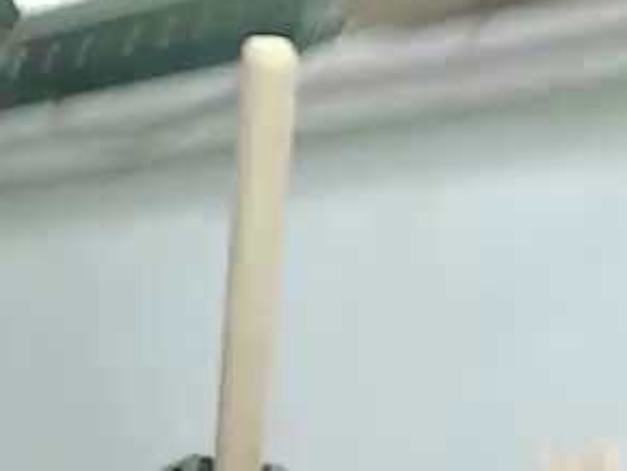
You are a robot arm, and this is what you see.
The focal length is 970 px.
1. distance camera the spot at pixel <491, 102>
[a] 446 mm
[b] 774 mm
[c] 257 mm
a
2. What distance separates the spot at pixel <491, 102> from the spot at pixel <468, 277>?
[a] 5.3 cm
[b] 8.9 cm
b
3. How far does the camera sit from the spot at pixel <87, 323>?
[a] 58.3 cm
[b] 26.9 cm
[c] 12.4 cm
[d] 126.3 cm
a
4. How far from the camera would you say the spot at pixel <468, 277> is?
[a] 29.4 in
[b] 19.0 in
b
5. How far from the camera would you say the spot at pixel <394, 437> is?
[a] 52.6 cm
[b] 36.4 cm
a
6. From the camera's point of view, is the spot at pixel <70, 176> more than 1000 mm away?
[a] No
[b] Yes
a
